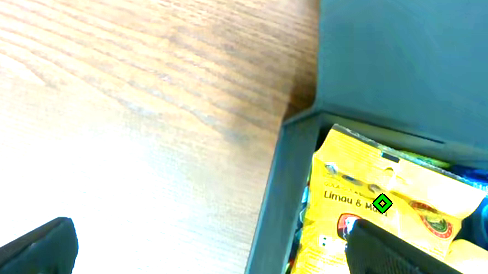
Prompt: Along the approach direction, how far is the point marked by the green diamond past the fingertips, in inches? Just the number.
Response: 3.0

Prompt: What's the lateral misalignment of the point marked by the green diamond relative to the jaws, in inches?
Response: 4.3 right

